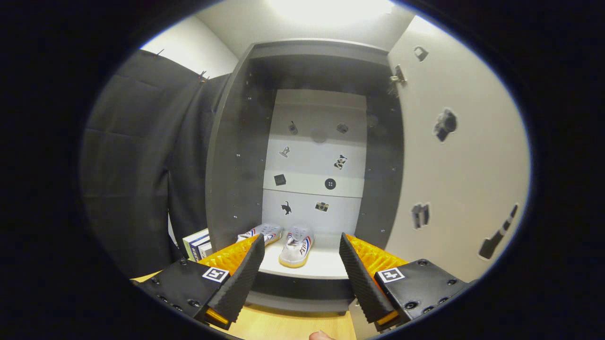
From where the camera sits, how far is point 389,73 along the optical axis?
0.253 m

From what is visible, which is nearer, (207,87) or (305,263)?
(305,263)

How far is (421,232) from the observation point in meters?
0.162

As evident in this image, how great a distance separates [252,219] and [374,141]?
452mm

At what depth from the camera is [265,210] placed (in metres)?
0.521

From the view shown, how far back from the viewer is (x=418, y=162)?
0.199 metres

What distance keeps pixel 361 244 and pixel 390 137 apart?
29.6 centimetres

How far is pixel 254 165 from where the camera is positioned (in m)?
0.423

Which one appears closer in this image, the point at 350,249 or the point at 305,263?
the point at 350,249

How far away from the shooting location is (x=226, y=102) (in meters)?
0.225

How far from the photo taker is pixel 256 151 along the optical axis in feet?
1.423

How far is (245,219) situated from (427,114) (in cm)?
46.6

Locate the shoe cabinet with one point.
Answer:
(236, 156)

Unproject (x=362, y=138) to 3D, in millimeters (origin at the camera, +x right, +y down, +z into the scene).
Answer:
(199, -157, 517)

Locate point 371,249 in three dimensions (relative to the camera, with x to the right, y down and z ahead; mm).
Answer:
(52, 68, 104)

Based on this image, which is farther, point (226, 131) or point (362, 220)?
point (362, 220)

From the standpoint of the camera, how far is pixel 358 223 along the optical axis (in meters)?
0.492

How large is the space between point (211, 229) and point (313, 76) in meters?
0.525
